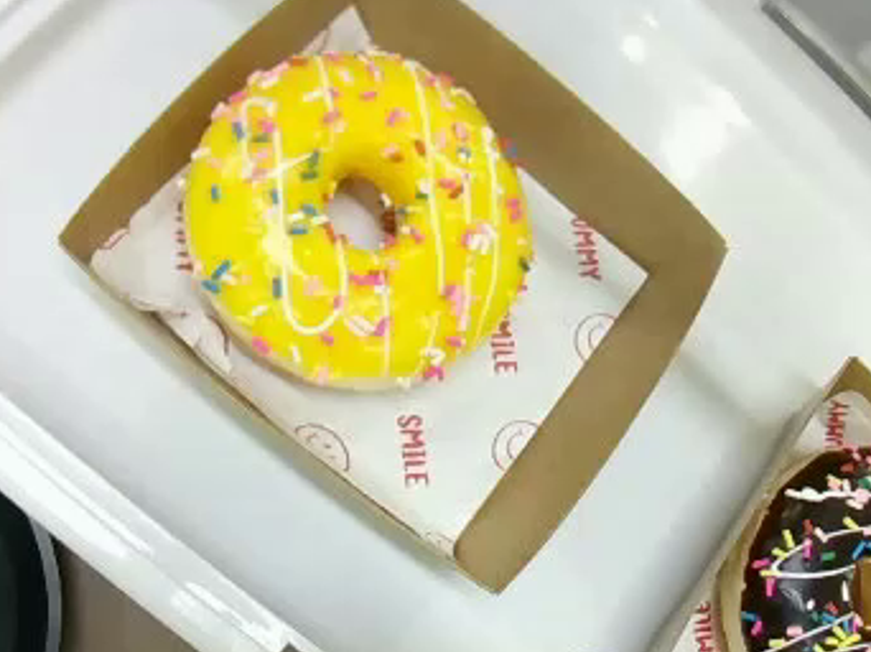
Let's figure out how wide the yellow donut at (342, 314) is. approximately 8.7 cm
